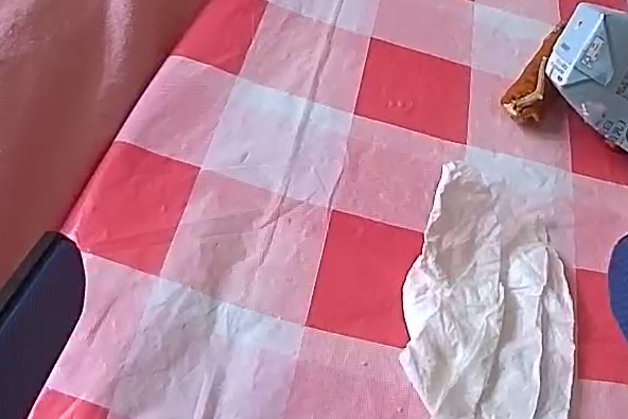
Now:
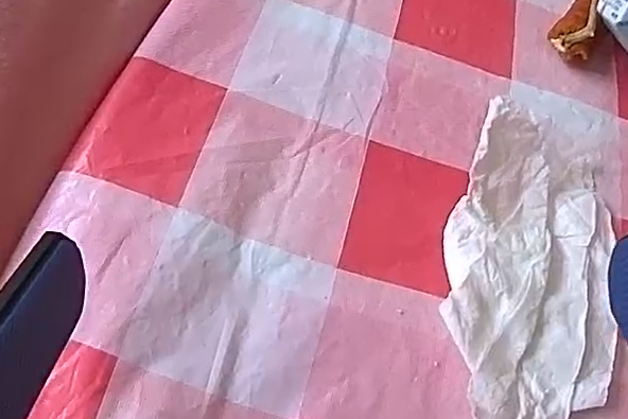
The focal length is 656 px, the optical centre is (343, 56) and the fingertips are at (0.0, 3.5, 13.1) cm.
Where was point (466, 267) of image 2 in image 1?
[422, 321]
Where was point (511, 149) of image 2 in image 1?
[464, 210]
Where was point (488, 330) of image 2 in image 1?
[445, 377]
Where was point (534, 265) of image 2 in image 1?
[488, 316]
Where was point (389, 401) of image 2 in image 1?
out of view
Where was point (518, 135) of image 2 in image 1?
[470, 197]
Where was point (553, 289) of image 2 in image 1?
[507, 337]
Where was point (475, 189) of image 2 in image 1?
[430, 250]
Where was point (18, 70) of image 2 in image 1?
[10, 157]
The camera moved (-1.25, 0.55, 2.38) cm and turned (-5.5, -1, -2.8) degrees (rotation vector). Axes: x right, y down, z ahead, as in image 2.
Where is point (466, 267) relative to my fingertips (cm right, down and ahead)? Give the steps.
In image 1: (422, 321)
Lens distortion: large, but it mostly cancels out here
Without the rotation = (422, 321) rotated by (5.5, 1, 2.8) degrees = (420, 254)
Disparity in x = 420 - 466 = -46 px
Pixels from centre = 420 - 343 = 77 px
Depth = (focal length · move right - pixels from centre · move ahead) / disparity = (656 · (-1.25) - 77 · 2.38) / (-46) = (-820 - 183.26) / (-46) = -1003.26 / (-46) = 21.8 cm
Right of the camera ≈ 4.3 cm
Down from the camera ≈ 7.4 cm
Offset = (right, down, depth) - fingertips = (4.3, 7.4, 21.8) - (0.0, 3.5, 13.1) = (4.3, 3.9, 8.7) cm
Between the fingers? no
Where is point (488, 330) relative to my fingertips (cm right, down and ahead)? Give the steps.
In image 1: (445, 377)
Lens distortion: too large to triangulate
Depth by eye ≈ 19.8 cm
Right of the camera ≈ 4.8 cm
Down from the camera ≈ 9.0 cm
Offset = (right, down, depth) - fingertips = (4.8, 9.0, 19.8) - (0.0, 3.5, 13.1) = (4.8, 5.5, 6.7) cm
Between the fingers? no
